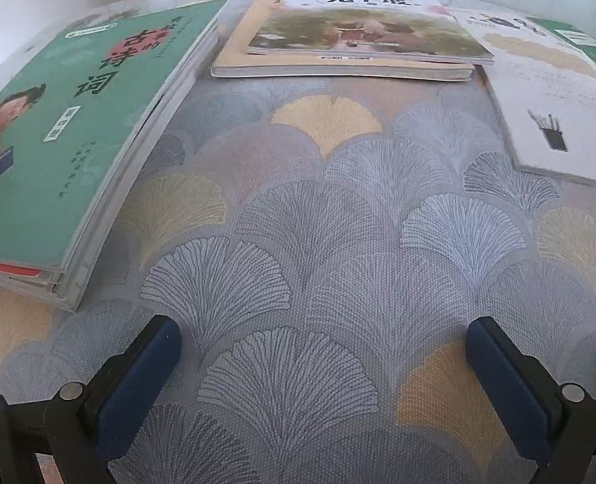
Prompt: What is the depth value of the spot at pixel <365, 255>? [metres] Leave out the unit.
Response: 0.12

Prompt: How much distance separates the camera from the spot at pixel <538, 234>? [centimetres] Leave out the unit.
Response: 12

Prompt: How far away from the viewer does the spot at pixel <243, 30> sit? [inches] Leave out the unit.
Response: 9

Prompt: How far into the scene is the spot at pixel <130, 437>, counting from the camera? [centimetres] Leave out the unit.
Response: 7

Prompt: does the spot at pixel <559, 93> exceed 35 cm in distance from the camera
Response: no

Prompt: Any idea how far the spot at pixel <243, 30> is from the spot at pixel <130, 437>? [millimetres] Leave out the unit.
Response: 271

